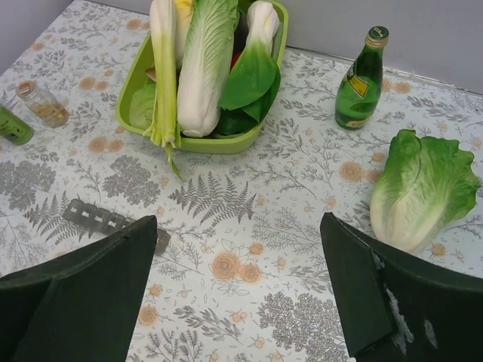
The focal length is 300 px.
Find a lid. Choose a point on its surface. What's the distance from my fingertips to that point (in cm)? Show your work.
Where the fingertips would meet: pixel (239, 222), depth: about 14.9 cm
Lid: pixel (378, 35), depth: about 38.1 cm
Ahead = object depth - fingertip depth = 38.1 - 14.9 = 23.2 cm
Right of the fingertips: about 17.9 cm
Down from the fingertips: about -21.2 cm
Total distance = sqrt(ahead^2 + right^2 + down^2) = sqrt(23.2^2 + 17.9^2 + (-21.2)^2) = 36.2 cm
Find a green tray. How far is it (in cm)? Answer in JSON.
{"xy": [225, 146], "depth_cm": 48.9}
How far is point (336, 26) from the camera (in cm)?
58.0
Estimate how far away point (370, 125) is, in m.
0.540
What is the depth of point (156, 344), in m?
0.436
